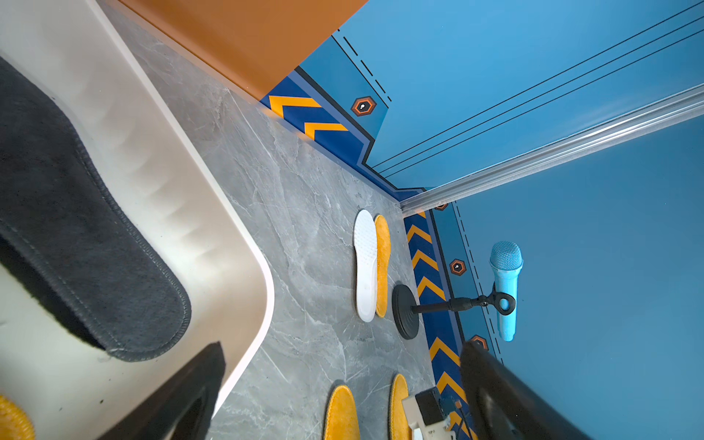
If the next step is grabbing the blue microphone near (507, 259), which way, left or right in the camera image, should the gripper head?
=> right
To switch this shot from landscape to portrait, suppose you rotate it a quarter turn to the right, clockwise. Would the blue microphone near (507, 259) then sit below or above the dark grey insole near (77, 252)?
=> below
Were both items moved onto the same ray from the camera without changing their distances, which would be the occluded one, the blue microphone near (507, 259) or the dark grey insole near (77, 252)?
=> the blue microphone
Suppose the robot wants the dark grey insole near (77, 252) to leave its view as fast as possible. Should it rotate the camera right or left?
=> right
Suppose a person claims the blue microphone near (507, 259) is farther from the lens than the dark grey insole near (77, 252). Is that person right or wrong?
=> right
